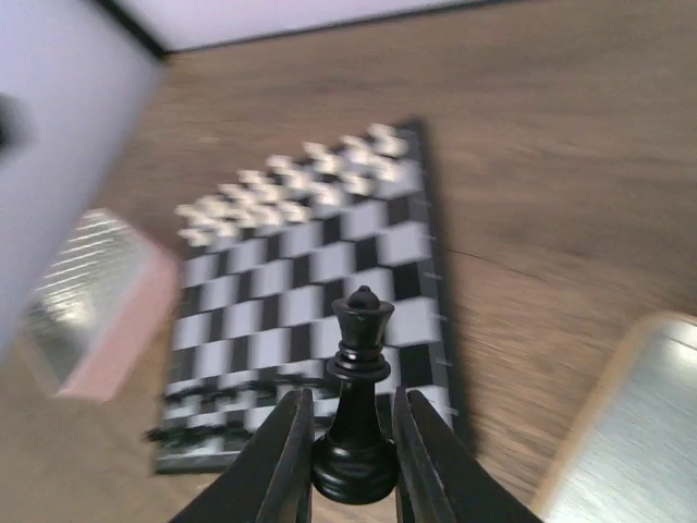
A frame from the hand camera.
Operator: Is the spot at <31, 393> less than 200 mm away from where the picture was taken?
[1] No [2] Yes
Robot: 1
Operator: Need to know how much deeper the spot at <168, 263> is than the spot at <648, 306>.
[1] 335 mm [2] 193 mm
Robot: 2
Operator: Is the spot at <521, 243> farther from the camera than the spot at <450, 130>, or is it the other way around?
[1] the spot at <450, 130> [2] the spot at <521, 243>
Robot: 1
Operator: How far back from the lens is the spot at <442, 266>?
[1] 220 mm [2] 313 mm
Robot: 2
